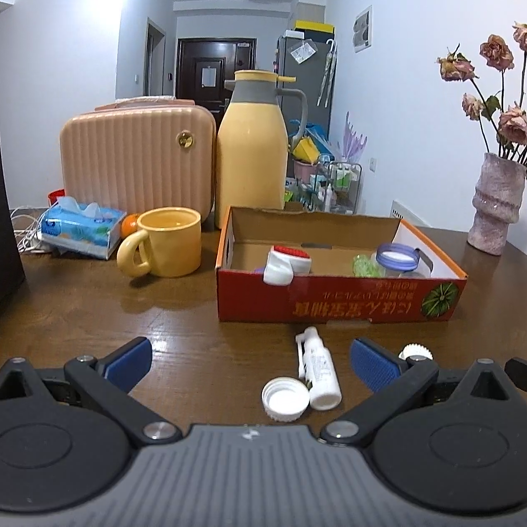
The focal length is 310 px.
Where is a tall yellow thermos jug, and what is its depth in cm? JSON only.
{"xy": [252, 141], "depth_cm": 52.7}
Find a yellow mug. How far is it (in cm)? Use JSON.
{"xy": [168, 234], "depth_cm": 41.3}
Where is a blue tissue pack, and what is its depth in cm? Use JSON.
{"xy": [69, 230], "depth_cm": 44.7}
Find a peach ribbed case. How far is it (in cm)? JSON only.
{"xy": [122, 158], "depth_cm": 51.6}
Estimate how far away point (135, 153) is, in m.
0.52
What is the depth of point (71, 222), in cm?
44.7
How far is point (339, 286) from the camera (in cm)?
34.0
